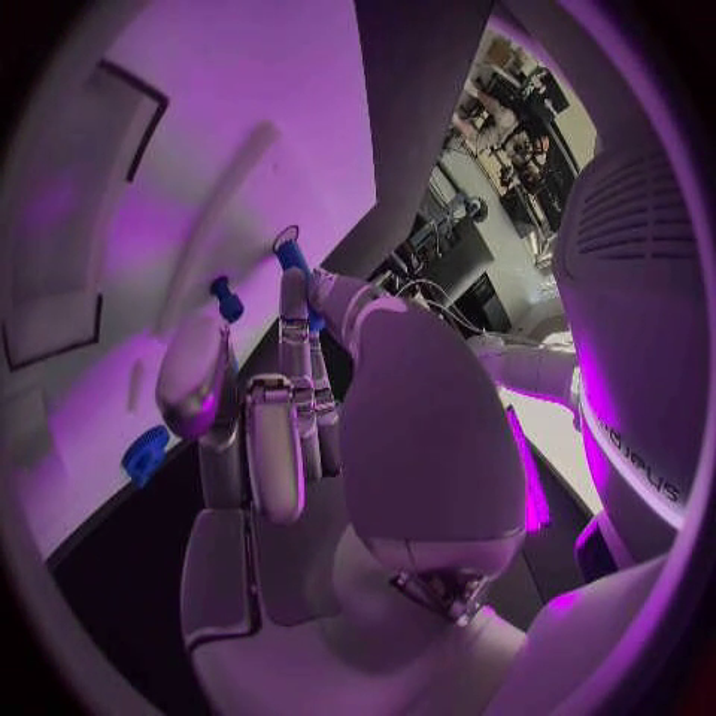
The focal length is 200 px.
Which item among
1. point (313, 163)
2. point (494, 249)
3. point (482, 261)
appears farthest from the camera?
point (494, 249)

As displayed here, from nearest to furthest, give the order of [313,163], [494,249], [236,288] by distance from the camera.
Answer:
[313,163], [236,288], [494,249]

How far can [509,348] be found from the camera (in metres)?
0.377

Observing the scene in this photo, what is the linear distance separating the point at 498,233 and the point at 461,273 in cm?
175.8

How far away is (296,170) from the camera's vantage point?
0.087m

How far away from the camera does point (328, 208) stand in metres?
0.141

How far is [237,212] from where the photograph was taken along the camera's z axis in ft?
0.247

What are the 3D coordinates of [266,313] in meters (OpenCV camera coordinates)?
(-0.094, -0.038, 0.202)

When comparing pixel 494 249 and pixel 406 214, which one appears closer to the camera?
pixel 406 214

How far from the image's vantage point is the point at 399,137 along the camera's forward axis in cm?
12.7

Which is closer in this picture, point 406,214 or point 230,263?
point 230,263

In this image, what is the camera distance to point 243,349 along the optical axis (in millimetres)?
221

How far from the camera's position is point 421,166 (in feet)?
0.674

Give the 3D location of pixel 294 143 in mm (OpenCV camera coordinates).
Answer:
(-28, -81, 72)

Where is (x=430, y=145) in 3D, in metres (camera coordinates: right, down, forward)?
(0.088, -0.196, 0.171)

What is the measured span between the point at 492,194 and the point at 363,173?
3.068 meters

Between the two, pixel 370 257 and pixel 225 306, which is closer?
pixel 225 306

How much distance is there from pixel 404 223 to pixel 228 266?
39.4 centimetres

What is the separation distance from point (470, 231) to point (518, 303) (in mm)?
1981

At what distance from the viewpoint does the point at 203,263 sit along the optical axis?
0.256 feet

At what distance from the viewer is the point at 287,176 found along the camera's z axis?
0.279ft

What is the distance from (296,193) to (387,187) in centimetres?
13.9
